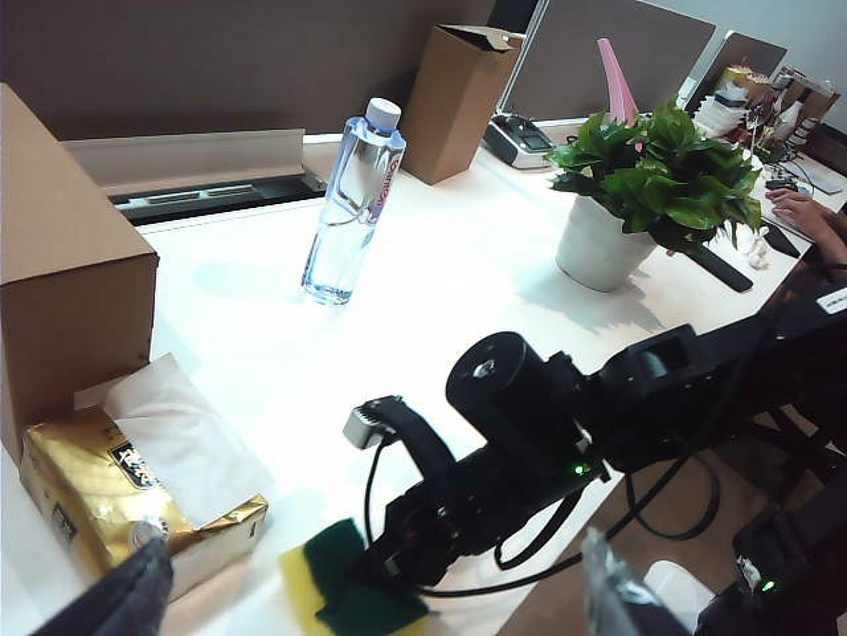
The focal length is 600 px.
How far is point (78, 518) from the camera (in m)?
0.368
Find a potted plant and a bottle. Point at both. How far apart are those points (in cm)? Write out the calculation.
Potted plant: pixel (637, 187), depth ~ 80.4 cm
Bottle: pixel (352, 202), depth ~ 61.5 cm
Gap in the image plane ~ 35.9 cm
Depth gap = 80.4 - 61.5 = 18.9 cm
Straight-line distance = sqrt(gap in the image plane**2 + depth gap**2) = sqrt(35.9**2 + 18.9**2) = 40.6 cm
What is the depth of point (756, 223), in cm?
84.9
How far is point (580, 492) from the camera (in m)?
0.414
